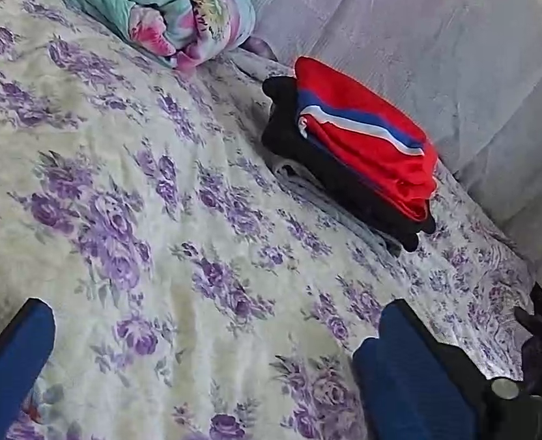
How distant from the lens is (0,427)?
64 millimetres

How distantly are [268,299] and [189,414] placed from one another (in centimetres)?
11.1

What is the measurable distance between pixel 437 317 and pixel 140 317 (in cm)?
47.9

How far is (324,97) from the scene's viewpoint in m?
0.50

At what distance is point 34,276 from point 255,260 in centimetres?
17.4

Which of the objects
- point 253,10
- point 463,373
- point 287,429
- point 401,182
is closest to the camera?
point 463,373

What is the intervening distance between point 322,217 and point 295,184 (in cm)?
5.2

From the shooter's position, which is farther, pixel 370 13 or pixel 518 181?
pixel 518 181

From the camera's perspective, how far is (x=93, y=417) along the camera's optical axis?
0.333 feet

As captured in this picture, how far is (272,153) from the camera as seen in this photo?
0.47 metres

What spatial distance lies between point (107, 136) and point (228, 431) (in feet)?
0.56

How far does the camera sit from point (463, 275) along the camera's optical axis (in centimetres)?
81.0

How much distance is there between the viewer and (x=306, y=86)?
0.49m

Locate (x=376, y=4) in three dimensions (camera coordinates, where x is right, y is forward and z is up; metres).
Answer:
(0.244, 0.757, 0.456)

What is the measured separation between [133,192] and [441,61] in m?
0.81

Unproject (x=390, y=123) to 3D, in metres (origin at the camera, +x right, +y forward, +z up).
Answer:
(0.166, 0.518, 0.128)

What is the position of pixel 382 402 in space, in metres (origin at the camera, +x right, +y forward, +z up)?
(0.071, 0.220, -0.111)

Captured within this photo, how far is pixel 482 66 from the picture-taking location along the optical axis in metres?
0.78

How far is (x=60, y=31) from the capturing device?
0.27 metres

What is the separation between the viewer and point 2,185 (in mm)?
129

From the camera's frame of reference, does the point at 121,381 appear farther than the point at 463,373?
Yes

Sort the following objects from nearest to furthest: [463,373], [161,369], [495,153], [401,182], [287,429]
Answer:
1. [463,373]
2. [161,369]
3. [287,429]
4. [401,182]
5. [495,153]
